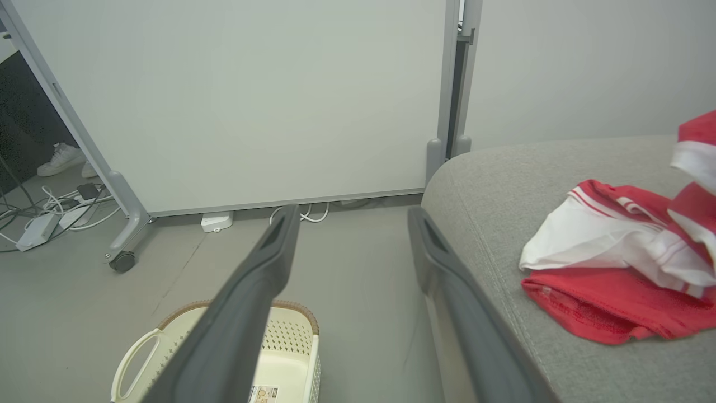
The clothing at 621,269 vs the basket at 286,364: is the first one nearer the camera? yes
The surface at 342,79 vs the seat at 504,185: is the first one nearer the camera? no
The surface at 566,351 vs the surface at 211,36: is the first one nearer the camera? yes
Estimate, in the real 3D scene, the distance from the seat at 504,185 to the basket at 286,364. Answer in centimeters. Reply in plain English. Looks like 50.0 centimetres.
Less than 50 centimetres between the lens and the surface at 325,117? no
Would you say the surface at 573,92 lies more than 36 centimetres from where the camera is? yes
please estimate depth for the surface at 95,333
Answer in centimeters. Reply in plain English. I'd say 63.5 centimetres.
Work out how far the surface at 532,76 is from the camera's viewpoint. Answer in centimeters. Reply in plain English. 64.8 centimetres from the camera.
